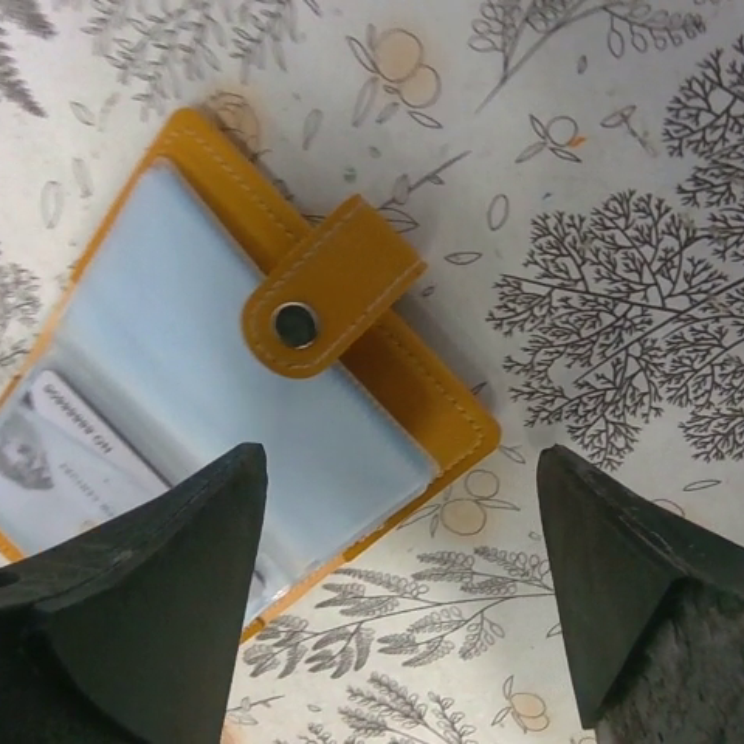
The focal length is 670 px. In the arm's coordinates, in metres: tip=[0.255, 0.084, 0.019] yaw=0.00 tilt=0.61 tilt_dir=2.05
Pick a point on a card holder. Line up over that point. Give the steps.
Card holder: at (290, 334)
Where the gripper would land: (406, 454)
Gap right in the picture ~ -0.020 m
Gap up in the picture ~ 0.031 m
Picture right, in the arm's axes = (cos(yaw), sin(yaw)) = (cos(0.00), sin(0.00)) = (1.000, 0.000)
Picture up, in the arm's axes = (-sin(yaw), cos(yaw)) = (0.000, 1.000)
Move = gap right * picture right + gap up * picture up = -0.020 * (1.000, 0.000) + 0.031 * (0.000, 1.000) = (-0.020, 0.031) m
Target = tip + move = (0.255, 0.084) + (-0.020, 0.031) = (0.235, 0.115) m
Distance to move = sqrt((-0.020)**2 + 0.031**2) = 0.037 m
Lined up before moving (within 0.02 m)? 0.037 >= 0.02, so no
